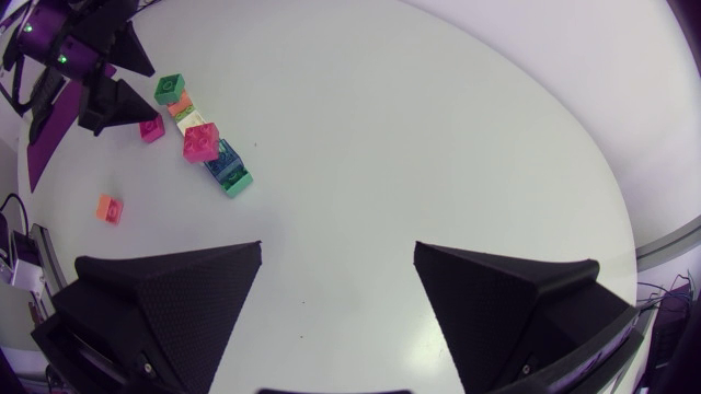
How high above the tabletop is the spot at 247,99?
0.0 centimeters.
